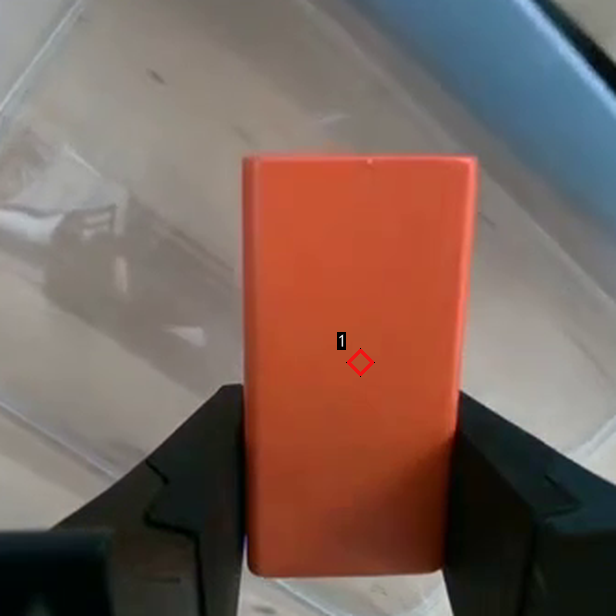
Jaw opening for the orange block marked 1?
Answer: That'd be about 29 millimetres.
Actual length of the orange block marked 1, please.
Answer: I'd guess 59 millimetres.
